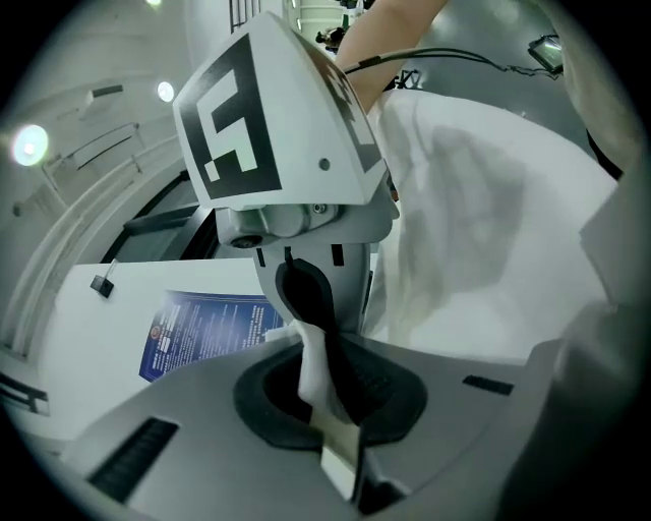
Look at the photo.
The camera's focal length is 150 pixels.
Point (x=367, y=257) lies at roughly 103 millimetres from the camera.
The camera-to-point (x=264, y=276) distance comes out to 132 millimetres.
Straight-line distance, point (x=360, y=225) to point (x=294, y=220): 42 millimetres.
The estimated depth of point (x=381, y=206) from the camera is 91 millimetres.
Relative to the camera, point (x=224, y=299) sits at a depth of 387 millimetres.
